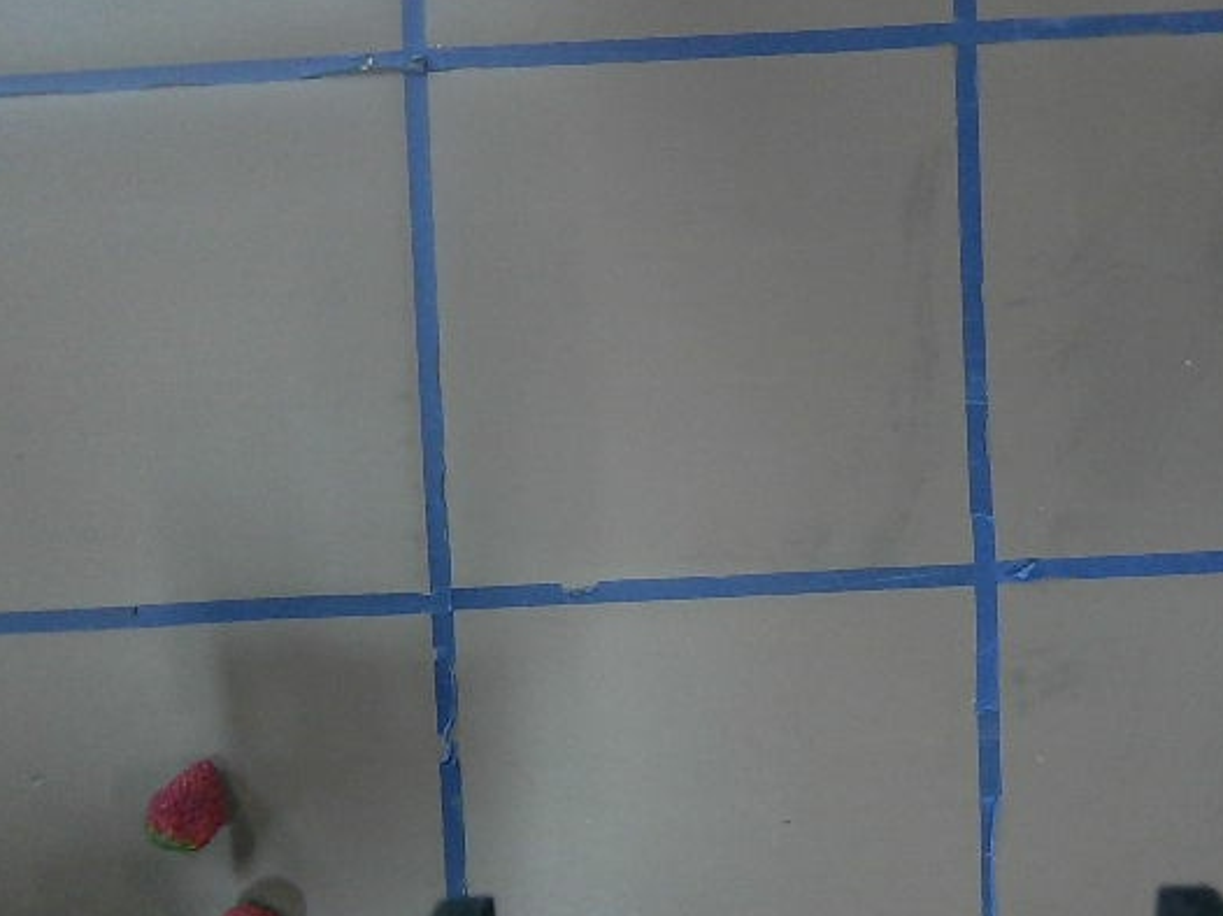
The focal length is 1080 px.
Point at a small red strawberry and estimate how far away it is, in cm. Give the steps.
Position in the image: (184, 814)
Opposite edges: (165, 785), (214, 834)
Span in pixels = √((214 − 165)² + (834 − 785)²) = 69 px
Physical span ≈ 3.0 cm
Depth = focal length × physical span / span in pixels = 1080 × 3.0 / 69 = 47.0 cm
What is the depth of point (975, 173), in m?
0.474
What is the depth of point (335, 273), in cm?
47.5
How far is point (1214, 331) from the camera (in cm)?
47.8
